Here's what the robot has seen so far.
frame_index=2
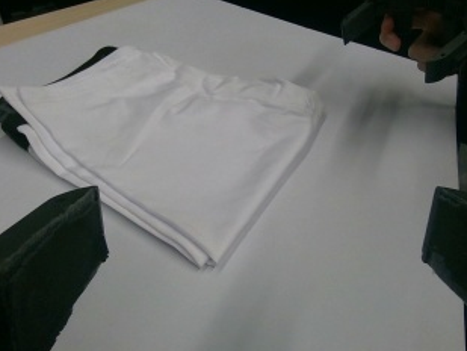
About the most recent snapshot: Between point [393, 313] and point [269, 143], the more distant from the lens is point [269, 143].
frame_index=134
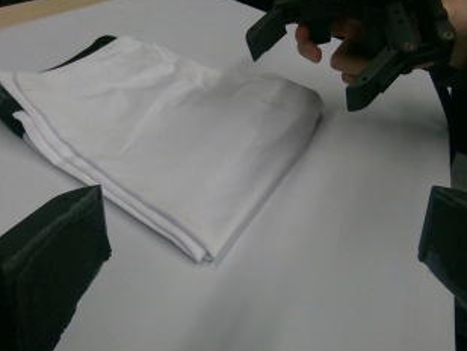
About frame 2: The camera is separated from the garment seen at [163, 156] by 27 centimeters.
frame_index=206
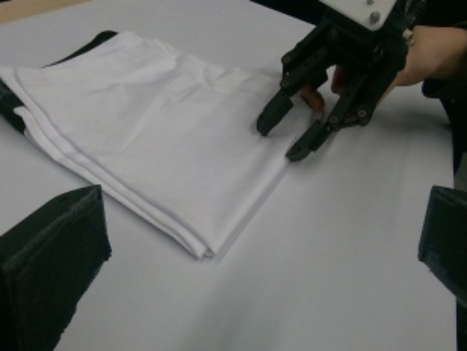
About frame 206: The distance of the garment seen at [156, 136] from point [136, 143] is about 2 centimeters.
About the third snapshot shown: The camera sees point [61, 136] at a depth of 25 centimeters.
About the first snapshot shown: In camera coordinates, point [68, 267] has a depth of 7 centimeters.
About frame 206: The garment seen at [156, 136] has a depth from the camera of 28 centimeters.
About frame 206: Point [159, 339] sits 17 centimeters from the camera.
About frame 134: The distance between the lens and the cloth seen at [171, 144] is 28 centimeters.
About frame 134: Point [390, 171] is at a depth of 32 centimeters.
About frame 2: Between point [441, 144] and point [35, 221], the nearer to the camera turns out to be point [35, 221].
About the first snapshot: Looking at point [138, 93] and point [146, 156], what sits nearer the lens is point [146, 156].
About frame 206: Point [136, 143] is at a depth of 27 centimeters.
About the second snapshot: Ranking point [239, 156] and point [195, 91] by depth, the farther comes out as point [195, 91].
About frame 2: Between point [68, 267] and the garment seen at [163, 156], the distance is 20 centimeters.
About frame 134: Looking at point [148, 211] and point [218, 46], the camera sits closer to point [148, 211].
